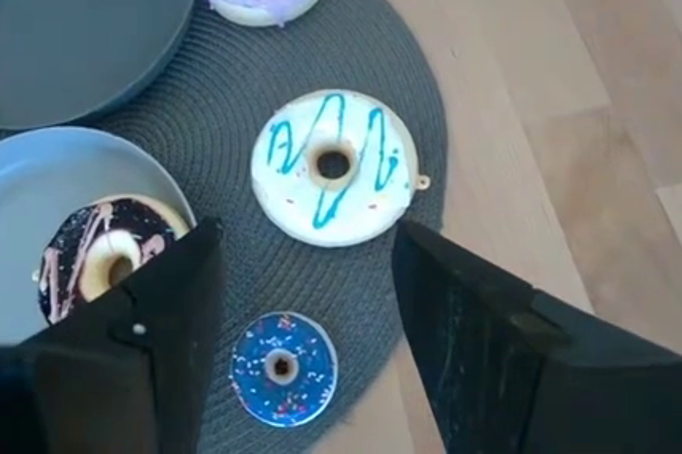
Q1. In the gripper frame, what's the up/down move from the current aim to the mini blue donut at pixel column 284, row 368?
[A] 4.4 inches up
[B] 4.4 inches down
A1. B

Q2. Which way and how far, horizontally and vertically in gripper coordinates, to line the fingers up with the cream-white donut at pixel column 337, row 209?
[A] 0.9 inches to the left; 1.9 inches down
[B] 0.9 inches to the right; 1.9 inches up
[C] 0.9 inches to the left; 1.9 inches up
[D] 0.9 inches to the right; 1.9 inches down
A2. D

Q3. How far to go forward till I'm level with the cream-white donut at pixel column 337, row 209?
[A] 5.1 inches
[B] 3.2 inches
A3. A

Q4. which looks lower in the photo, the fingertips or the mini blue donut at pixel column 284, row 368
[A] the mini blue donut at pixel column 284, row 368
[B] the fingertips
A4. A

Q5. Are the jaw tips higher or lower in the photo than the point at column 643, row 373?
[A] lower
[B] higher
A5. B

